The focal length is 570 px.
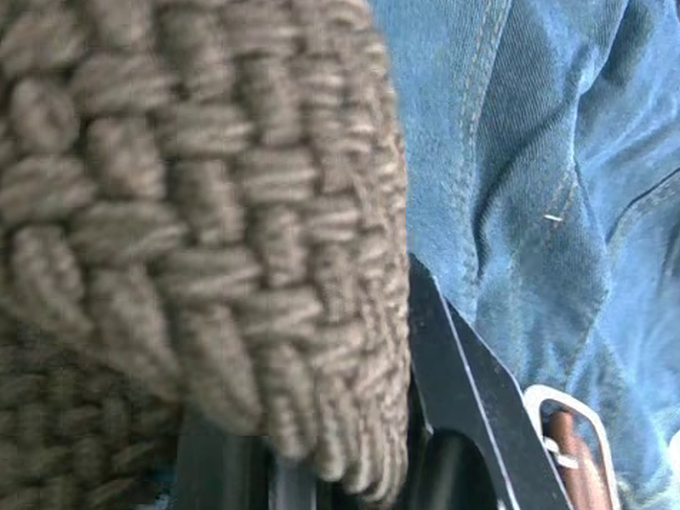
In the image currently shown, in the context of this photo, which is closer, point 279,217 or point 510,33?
point 279,217

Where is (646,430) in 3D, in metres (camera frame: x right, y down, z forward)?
(0.142, 0.081, 0.271)

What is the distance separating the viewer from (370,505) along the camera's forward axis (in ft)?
0.20

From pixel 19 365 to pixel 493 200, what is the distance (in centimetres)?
14.4

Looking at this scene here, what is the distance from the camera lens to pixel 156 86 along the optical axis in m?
0.05

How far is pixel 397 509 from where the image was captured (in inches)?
2.57

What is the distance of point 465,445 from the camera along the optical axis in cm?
6.1

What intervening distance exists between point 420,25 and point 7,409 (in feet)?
0.46

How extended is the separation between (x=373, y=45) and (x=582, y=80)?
0.18m

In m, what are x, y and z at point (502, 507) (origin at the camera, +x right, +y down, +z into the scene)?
(0.016, 0.025, 0.057)

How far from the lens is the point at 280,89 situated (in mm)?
54

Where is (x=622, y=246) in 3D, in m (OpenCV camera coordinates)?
(0.131, -0.004, 0.269)

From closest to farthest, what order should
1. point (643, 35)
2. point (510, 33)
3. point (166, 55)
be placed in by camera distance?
point (166, 55), point (510, 33), point (643, 35)

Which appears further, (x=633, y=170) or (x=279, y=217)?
(x=633, y=170)

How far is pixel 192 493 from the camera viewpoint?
0.191ft

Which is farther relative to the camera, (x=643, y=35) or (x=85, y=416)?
(x=643, y=35)

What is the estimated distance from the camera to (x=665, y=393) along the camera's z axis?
313 mm

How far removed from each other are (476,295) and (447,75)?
0.07 meters

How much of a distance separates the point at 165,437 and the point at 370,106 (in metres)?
0.05

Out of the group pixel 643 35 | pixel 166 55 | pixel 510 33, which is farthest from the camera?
pixel 643 35

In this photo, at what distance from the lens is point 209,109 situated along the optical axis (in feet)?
0.17

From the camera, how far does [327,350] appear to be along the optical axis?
0.179ft
